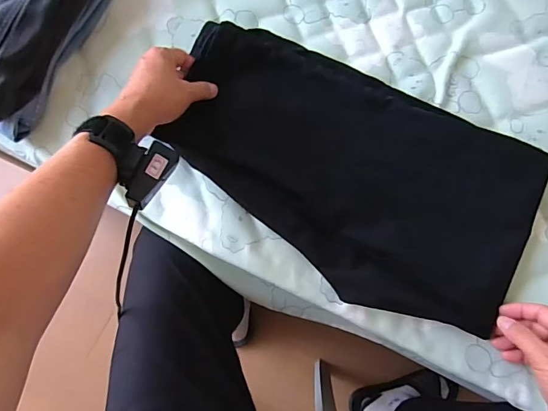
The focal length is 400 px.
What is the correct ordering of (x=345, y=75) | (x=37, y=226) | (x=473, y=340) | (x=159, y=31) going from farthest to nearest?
(x=159, y=31) → (x=345, y=75) → (x=473, y=340) → (x=37, y=226)

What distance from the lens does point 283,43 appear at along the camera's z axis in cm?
53.9

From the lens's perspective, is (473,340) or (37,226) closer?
(37,226)

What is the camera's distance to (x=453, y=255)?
491 millimetres

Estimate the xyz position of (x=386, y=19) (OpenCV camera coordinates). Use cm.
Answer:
(17.3, -28.5, 60.1)

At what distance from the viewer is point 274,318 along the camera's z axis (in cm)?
100.2

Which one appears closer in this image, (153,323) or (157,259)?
(153,323)

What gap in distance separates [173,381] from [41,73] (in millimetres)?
440

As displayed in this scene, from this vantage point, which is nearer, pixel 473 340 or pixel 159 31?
pixel 473 340

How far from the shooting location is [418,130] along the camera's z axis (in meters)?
0.52

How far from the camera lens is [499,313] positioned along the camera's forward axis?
0.47 meters

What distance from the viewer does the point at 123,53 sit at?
59.6cm

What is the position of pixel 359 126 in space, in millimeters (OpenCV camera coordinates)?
(112, -104, 518)

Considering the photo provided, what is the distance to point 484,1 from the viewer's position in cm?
59.7

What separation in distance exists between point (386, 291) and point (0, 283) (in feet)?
1.27

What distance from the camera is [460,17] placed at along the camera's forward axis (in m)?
0.59

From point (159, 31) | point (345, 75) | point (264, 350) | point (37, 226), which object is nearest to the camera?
point (37, 226)

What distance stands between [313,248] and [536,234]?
30.0cm

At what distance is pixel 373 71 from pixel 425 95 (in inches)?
3.30

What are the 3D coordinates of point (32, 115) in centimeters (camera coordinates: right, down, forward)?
(-32.7, -12.3, 55.9)

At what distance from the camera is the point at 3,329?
27.2 centimetres

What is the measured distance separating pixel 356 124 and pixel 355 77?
0.228 ft

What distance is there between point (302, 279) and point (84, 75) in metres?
0.42
